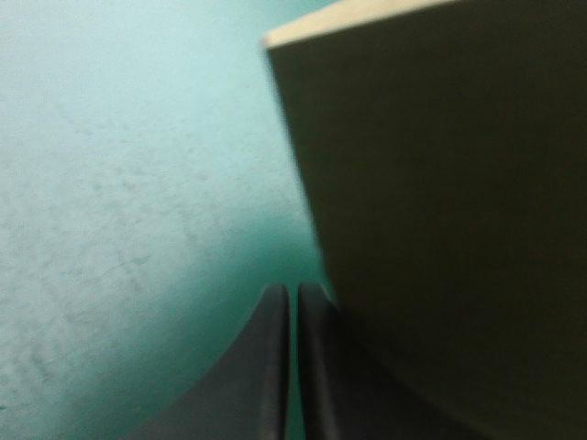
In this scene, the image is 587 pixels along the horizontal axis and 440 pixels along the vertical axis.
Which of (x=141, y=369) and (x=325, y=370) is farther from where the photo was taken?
(x=141, y=369)

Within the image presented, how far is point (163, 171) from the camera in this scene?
1.141ft

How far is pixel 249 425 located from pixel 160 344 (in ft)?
0.826

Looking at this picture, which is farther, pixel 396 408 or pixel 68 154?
pixel 68 154

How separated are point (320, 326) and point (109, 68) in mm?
335

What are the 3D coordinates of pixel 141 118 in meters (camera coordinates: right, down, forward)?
(-0.117, -0.062, 0.358)

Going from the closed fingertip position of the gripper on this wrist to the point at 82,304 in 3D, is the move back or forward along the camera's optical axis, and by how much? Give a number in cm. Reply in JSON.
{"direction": "forward", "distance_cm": 15.9}

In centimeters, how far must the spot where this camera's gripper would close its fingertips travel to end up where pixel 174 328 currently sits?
20.4

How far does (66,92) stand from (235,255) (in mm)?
173

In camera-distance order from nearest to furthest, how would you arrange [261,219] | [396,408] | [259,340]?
[396,408], [259,340], [261,219]

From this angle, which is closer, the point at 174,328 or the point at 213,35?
the point at 174,328

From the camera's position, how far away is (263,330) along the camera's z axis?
3.59 inches

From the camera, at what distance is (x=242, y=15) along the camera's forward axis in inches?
18.62

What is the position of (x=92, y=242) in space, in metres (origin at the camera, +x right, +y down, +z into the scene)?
(-0.129, 0.030, 0.299)

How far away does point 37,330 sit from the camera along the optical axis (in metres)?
0.262

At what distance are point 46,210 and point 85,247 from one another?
1.35 inches

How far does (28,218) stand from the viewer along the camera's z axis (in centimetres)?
28.5

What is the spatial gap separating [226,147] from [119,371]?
19.2cm

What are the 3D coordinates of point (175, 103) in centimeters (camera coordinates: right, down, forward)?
(-9.6, -7.9, 38.1)

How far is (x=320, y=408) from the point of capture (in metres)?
0.066

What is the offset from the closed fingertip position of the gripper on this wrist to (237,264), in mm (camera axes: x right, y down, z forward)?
(-42, 19, 223)

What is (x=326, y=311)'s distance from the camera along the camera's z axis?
99mm

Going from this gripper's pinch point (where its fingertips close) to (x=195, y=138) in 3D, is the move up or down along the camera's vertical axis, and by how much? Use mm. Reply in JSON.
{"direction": "up", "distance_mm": 80}

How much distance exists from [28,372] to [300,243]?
208 millimetres

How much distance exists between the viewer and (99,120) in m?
0.340

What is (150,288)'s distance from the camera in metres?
0.304

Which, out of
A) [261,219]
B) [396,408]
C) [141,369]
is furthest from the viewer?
[261,219]
